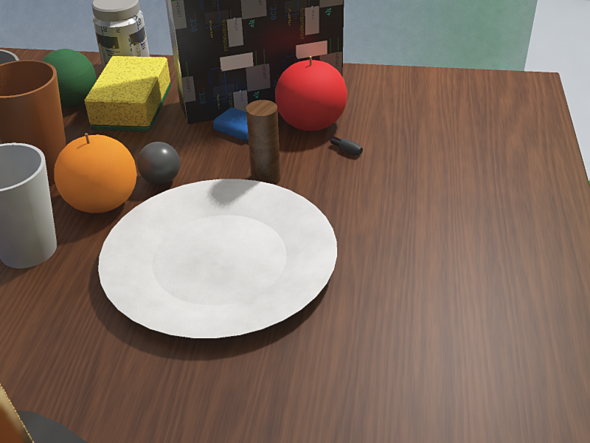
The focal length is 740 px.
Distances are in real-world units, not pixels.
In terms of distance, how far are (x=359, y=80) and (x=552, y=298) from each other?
407mm

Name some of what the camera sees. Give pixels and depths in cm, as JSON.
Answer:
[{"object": "cup", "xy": [32, 108], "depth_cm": 69.5}, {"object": "ball", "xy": [72, 75], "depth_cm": 84.1}, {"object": "sponge", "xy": [128, 94], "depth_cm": 82.4}, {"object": "jar", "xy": [119, 29], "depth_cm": 87.9}]

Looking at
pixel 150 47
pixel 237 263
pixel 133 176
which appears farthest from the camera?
pixel 150 47

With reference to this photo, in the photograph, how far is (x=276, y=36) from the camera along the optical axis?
811 mm

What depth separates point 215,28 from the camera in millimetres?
785

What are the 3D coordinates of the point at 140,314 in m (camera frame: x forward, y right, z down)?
(0.597, -0.125, 0.076)

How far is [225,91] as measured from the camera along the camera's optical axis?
32.84 inches

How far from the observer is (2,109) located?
69.0 centimetres

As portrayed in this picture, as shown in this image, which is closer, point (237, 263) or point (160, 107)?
point (237, 263)

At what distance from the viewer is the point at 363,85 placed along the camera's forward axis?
907 millimetres

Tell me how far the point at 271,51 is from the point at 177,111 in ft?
0.45

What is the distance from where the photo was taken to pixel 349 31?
1.24 metres

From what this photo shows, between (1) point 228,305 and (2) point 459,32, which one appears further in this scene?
(2) point 459,32

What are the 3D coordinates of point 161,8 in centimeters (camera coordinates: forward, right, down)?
(126.4, -22.8, -36.5)

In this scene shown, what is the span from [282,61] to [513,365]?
1.427ft

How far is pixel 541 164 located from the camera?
76.9 cm

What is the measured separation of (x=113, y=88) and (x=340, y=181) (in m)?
0.29

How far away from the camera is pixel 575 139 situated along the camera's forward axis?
2.633ft
